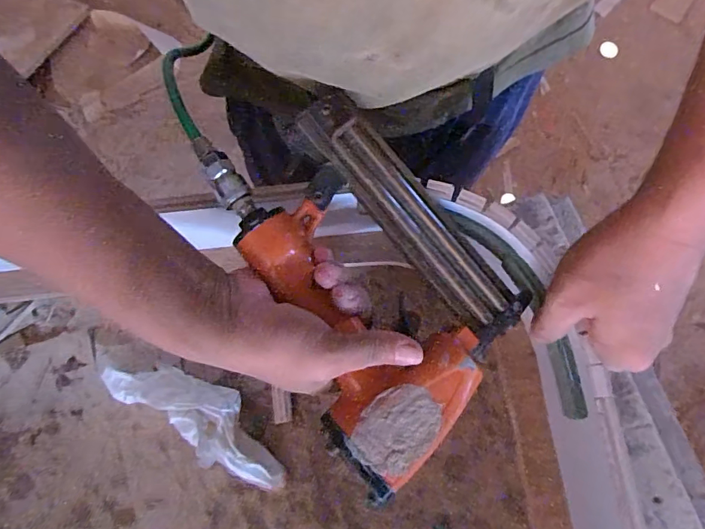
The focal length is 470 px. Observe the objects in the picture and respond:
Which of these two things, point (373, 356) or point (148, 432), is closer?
point (373, 356)

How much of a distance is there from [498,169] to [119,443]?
439mm

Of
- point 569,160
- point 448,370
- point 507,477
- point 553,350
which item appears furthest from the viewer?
point 569,160

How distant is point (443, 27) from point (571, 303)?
178 millimetres

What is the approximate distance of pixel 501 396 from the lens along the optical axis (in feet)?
1.303

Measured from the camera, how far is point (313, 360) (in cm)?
28.5

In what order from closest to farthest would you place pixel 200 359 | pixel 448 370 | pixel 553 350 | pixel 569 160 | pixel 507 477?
pixel 200 359
pixel 448 370
pixel 553 350
pixel 507 477
pixel 569 160

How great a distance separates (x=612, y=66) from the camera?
433 millimetres

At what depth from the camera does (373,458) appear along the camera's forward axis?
0.294 metres

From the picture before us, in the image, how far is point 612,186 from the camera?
1.501 ft

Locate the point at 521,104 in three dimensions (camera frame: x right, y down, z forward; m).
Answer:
(0.169, -0.160, 0.468)

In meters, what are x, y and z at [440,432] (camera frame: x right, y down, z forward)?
(0.058, 0.110, 0.307)

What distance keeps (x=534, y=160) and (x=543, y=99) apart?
58 millimetres

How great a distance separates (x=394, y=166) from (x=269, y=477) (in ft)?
0.852

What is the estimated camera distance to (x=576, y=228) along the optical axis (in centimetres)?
47.7

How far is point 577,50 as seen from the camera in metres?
0.438

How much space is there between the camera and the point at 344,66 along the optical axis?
0.935ft

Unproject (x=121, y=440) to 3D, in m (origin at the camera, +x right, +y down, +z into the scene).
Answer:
(-0.196, 0.149, 0.397)

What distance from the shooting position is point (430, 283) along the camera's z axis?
13.24 inches

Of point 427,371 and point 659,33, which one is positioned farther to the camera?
point 659,33

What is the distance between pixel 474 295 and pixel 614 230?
99mm

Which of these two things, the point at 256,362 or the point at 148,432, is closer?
the point at 256,362

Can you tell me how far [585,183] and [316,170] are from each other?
0.952 ft
